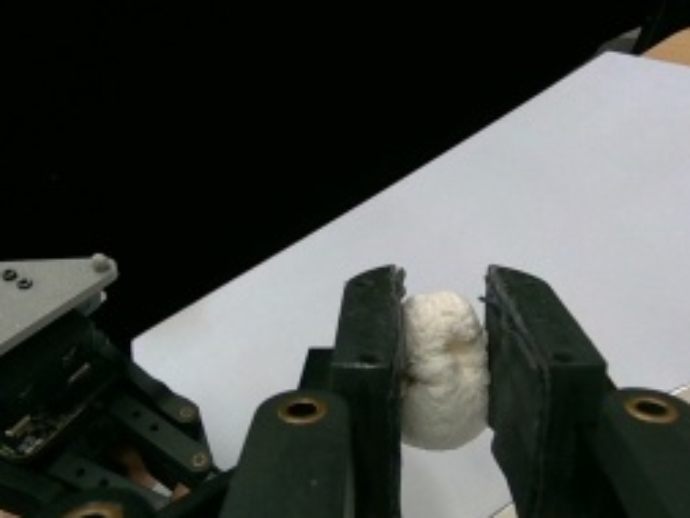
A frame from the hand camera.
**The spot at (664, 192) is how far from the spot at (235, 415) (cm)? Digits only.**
30.9

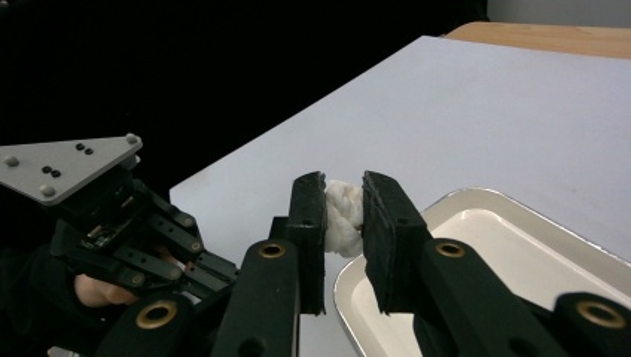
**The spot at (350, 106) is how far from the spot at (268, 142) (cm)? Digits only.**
13.7

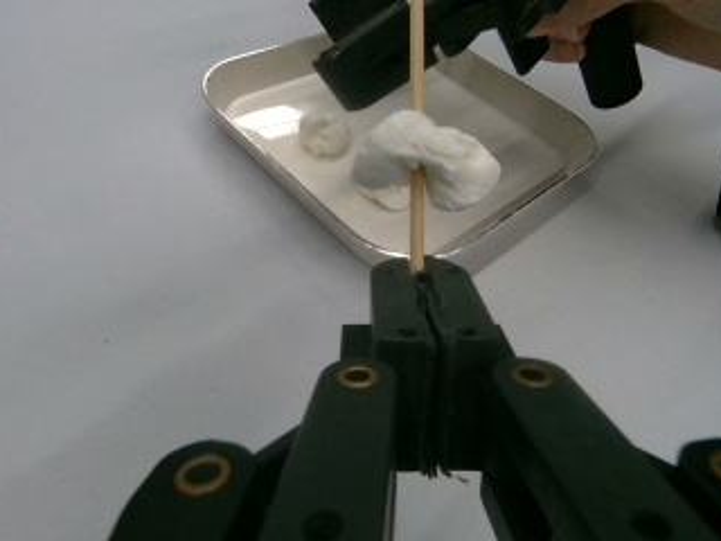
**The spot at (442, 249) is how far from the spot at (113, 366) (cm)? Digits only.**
12.6

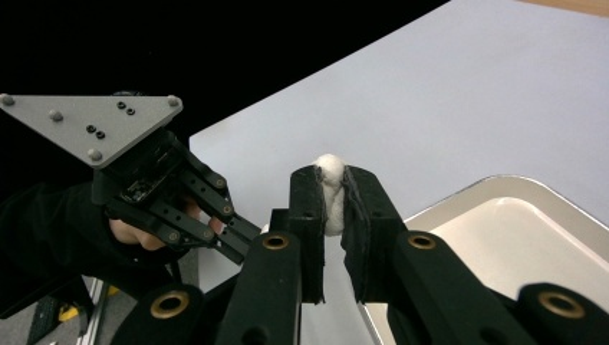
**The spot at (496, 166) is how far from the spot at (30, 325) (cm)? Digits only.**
181.6

